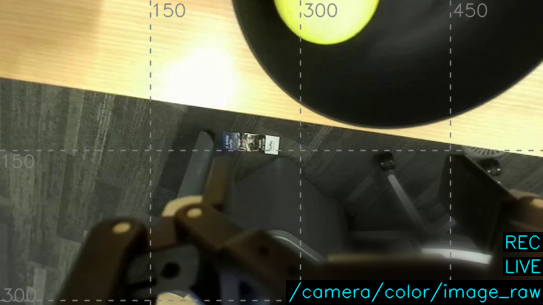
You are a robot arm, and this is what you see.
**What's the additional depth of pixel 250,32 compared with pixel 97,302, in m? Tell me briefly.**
Depth difference is 0.122 metres.

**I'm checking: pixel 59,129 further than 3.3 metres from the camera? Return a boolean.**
False

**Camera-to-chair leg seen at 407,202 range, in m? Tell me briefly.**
The chair leg seen at 407,202 sits about 1.412 metres away.

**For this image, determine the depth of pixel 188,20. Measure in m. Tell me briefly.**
That's 0.266 metres.

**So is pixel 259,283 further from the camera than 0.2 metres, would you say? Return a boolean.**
False

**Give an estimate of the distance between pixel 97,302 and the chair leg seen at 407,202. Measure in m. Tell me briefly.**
Around 1.452 metres.

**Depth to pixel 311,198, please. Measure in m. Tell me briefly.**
Approximately 1.425 metres.

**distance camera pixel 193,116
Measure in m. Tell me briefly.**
Approximately 1.423 metres.

